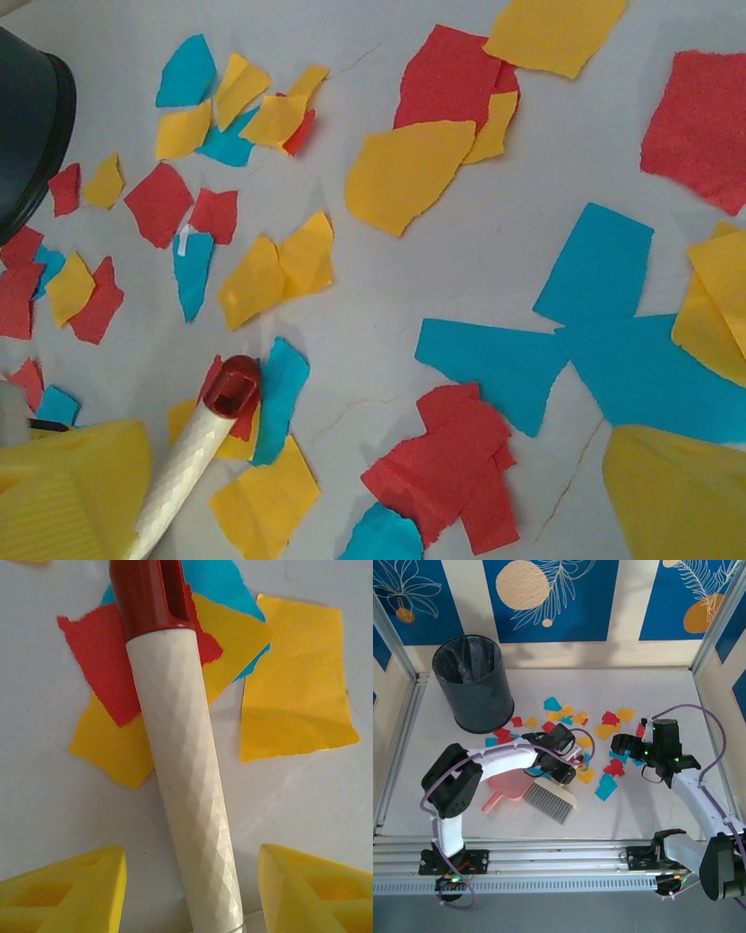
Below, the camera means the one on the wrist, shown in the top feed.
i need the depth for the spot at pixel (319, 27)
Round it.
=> 32 centimetres
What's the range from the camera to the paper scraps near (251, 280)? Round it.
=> 29 centimetres
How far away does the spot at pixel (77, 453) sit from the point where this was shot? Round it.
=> 8 centimetres
